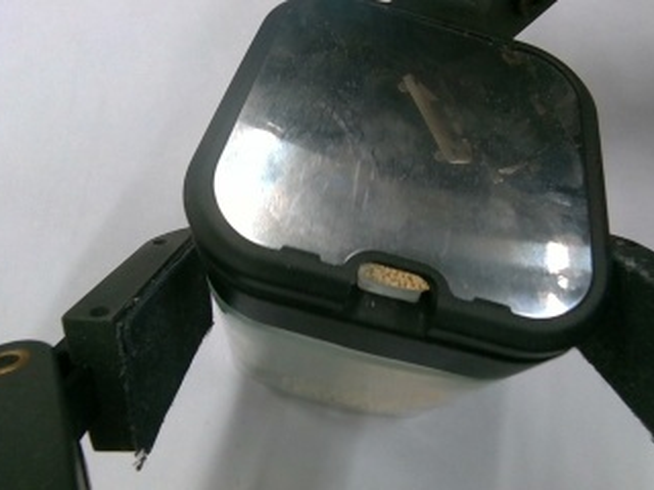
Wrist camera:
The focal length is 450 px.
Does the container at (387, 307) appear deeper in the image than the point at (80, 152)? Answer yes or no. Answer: No
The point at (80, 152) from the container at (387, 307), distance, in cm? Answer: 15.6
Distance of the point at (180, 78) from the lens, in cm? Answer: 20.0
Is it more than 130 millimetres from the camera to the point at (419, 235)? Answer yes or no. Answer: No
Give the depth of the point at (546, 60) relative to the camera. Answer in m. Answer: 0.098
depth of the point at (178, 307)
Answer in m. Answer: 0.084
